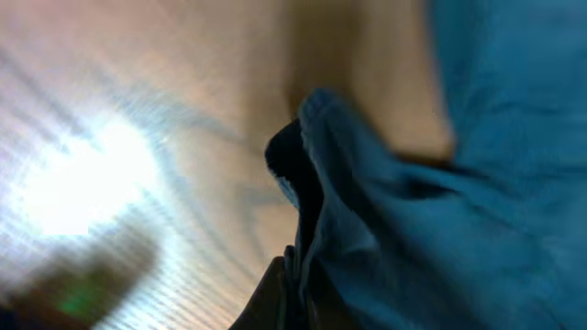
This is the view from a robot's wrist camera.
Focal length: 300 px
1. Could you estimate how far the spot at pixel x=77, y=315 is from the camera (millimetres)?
209 mm or so.
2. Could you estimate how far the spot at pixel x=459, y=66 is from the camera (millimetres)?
255 mm or so.
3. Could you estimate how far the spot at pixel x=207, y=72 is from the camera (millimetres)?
208 mm or so.
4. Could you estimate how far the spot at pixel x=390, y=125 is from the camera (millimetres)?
259 mm or so.
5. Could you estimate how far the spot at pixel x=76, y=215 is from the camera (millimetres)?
198 mm or so.
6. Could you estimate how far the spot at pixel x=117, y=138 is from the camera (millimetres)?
197 mm or so.
